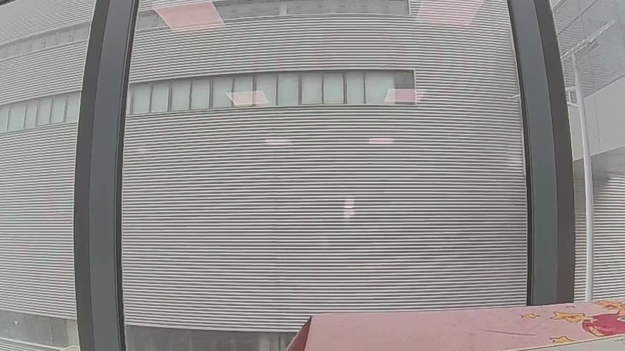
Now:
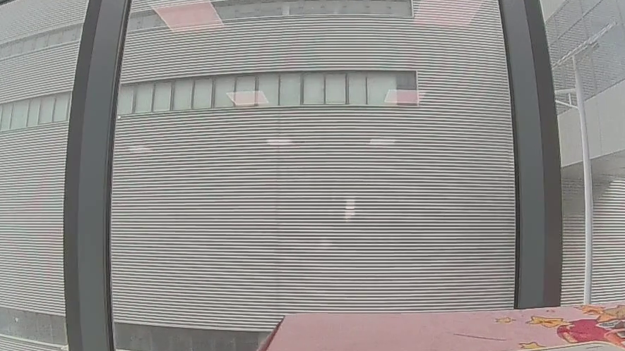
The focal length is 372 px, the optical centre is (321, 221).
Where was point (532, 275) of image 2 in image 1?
[545, 272]
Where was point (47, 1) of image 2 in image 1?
[48, 1]
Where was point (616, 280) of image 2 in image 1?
out of view
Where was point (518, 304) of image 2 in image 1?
[531, 300]
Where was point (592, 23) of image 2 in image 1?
[590, 21]
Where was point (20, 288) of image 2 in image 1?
[28, 292]
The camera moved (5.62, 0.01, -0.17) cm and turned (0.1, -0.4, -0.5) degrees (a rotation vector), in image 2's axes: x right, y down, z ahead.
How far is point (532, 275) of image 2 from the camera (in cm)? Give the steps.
Same point in image 1: (545, 272)
Lens distortion: too large to triangulate
Estimated depth ≈ 105.1 cm
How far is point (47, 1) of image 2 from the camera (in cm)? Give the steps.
Same point in image 1: (48, 1)
Lens distortion: too large to triangulate
Estimated depth ≈ 116.0 cm
